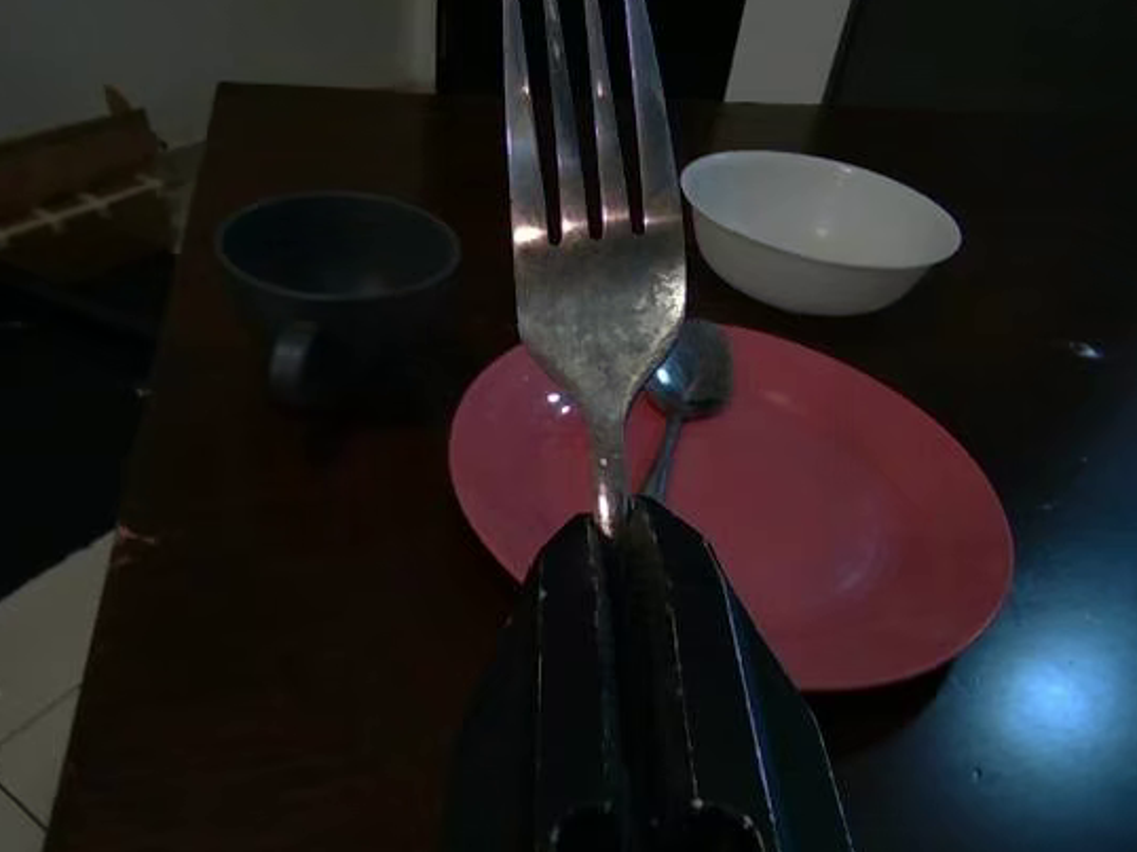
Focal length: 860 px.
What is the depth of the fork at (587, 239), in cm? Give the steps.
True size: about 2.4 cm
Opposite edges: (512, 244), (683, 233)
Size in the image = sqrt((683 - 512)^2 + (244 - 233)^2) = 171 px
Depth = focal length * true size / size in the image = 860 * 2.4 / 171 = 12.1 cm
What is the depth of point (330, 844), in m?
0.206
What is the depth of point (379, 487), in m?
0.309
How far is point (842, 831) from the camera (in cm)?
6.5
